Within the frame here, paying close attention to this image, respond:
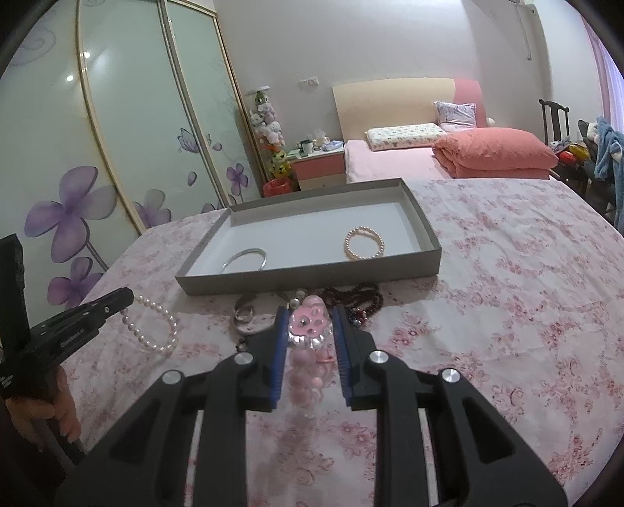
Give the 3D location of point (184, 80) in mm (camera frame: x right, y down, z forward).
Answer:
(-849, -1169, 1120)

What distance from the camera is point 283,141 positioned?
2078 millimetres

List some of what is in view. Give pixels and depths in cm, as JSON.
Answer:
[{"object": "tray", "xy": [312, 279], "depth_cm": 25.0}]

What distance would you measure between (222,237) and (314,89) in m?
2.077

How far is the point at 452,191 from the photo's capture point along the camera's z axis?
0.366 m

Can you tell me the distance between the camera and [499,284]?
0.628 feet

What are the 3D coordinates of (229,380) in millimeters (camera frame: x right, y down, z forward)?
(-25, 39, 64)

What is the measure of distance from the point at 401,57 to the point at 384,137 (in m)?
0.941

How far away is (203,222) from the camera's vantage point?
0.518 meters

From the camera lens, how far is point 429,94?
5.297 feet

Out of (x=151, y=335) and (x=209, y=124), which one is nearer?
(x=151, y=335)

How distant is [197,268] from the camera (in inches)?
13.20

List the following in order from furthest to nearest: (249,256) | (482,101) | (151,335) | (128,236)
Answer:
1. (482,101)
2. (128,236)
3. (249,256)
4. (151,335)

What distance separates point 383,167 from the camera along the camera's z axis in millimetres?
1362

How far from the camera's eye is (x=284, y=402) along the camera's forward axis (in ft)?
0.534

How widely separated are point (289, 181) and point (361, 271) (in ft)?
6.652

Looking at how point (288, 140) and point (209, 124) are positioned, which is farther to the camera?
point (288, 140)

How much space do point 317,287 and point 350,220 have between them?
0.143 m
